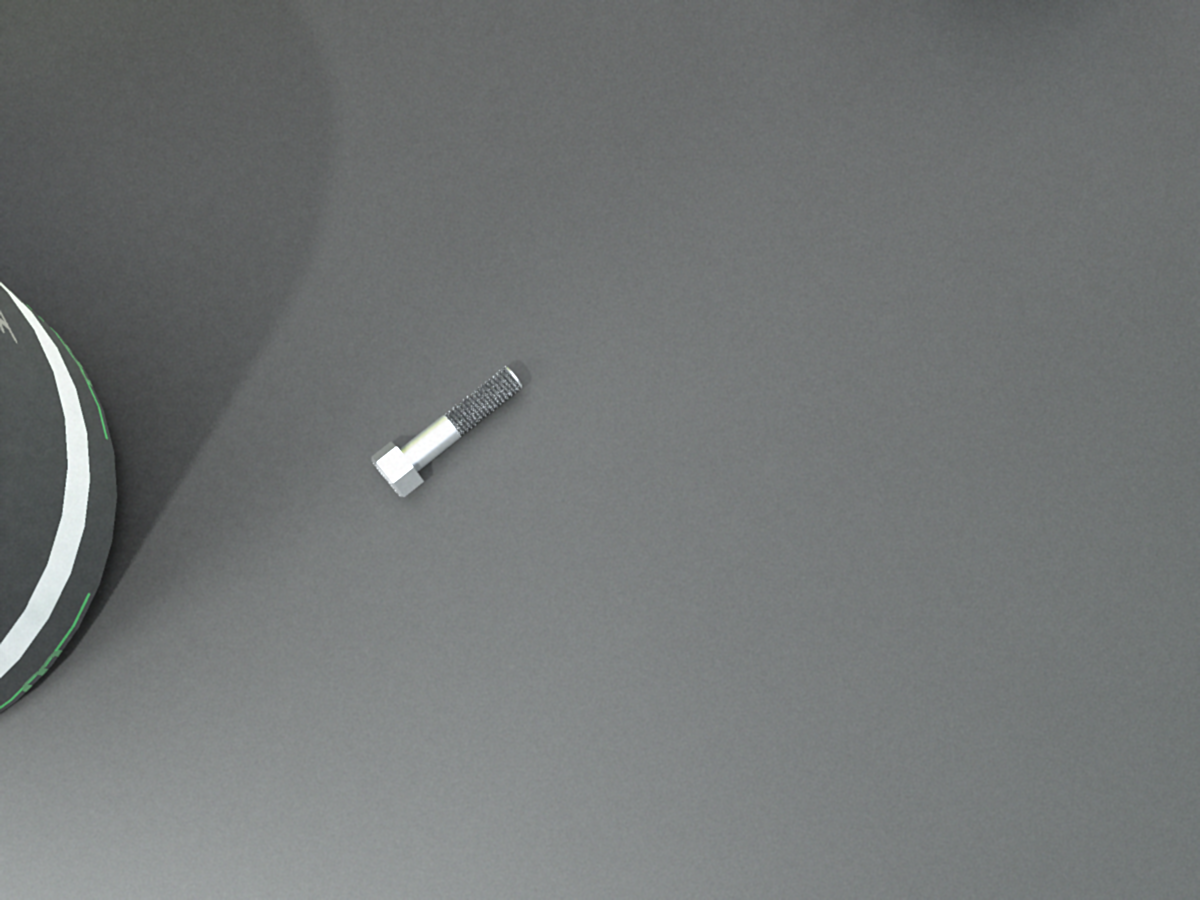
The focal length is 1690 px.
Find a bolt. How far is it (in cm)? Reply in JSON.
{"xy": [442, 433], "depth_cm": 28.4}
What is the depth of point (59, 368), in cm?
26.5
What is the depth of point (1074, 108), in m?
0.30
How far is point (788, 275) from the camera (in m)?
0.30
